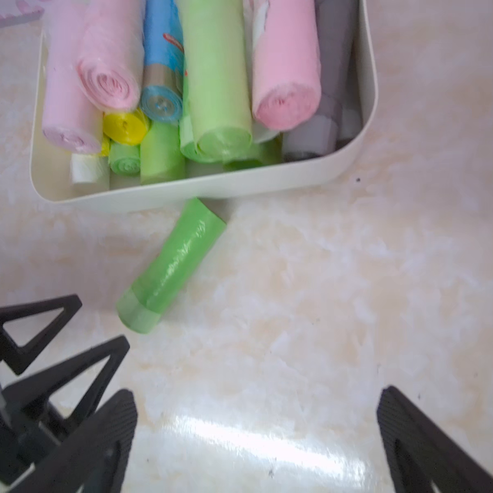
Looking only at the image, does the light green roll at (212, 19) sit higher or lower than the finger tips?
In the image, the light green roll at (212, 19) appears higher than the finger tips.

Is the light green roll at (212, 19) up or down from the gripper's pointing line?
Move up.

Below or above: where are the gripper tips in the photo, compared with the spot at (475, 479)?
In the photo, the gripper tips are above the spot at (475, 479).

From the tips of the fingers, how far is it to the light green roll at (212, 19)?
243 mm from the fingertips.

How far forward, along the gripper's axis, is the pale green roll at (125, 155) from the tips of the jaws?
Estimated 264 mm.

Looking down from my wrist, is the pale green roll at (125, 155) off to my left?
yep

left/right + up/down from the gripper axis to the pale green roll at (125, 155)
It's 148 mm to the left and 34 mm up in the gripper's frame.

